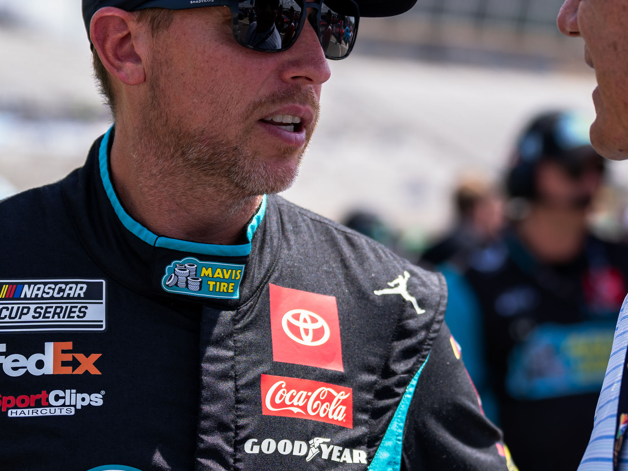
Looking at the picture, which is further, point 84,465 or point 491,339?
point 491,339

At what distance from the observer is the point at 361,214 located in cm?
911

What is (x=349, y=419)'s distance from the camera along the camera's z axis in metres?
1.79

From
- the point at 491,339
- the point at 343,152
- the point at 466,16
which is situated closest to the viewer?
the point at 491,339

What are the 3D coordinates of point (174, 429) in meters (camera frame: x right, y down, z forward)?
(-0.19, 0.26, 1.72)

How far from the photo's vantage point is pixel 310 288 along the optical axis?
1.89 metres

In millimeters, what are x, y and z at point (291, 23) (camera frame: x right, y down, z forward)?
(-34, -319, 1892)

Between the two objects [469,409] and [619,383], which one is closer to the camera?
[619,383]

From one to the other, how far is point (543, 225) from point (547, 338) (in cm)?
39

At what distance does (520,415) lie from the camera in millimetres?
3611

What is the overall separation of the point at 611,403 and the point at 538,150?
2.54 meters

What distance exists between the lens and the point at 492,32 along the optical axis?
54528mm

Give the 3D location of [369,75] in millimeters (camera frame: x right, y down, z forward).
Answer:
(2136, -6099, 47585)

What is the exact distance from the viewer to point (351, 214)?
10015 mm

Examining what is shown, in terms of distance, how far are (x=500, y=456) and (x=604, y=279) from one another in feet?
6.61

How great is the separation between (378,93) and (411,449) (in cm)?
4334

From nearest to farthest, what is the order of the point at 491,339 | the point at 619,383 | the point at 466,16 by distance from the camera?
the point at 619,383, the point at 491,339, the point at 466,16

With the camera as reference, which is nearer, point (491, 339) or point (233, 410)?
point (233, 410)

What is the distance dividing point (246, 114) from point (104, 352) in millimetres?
409

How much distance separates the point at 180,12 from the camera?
187 cm

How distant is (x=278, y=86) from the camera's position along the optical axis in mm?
1896

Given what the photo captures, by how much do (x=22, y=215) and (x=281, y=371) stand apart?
0.45 meters

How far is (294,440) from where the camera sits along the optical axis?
1.74 m
